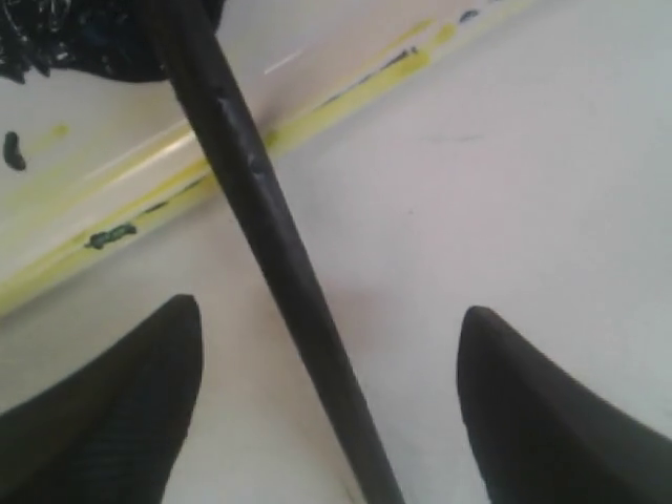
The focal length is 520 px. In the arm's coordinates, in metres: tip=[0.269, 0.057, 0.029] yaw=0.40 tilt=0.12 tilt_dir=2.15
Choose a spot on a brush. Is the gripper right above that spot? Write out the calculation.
Brush: at (240, 177)
Where the gripper would land: (331, 363)
Gap right in the picture ≈ -0.017 m
Gap up in the picture ≈ 0.044 m
Picture right, in the arm's axes = (cos(yaw), sin(yaw)) = (cos(0.40), sin(0.40)) = (0.921, 0.389)
Picture up, in the arm's axes = (-sin(yaw), cos(yaw)) = (-0.389, 0.921)
Move = gap right × picture right + gap up × picture up = -0.017 × (0.921, 0.389) + 0.044 × (-0.389, 0.921) = (-0.033, 0.034) m
Target = tip + move = (0.269, 0.057) + (-0.033, 0.034) = (0.236, 0.091) m
Distance to move = √((-0.033)² + 0.034²) = 0.047 m
Lined up (within 0.02 m)? 0.047 ≥ 0.02, so no
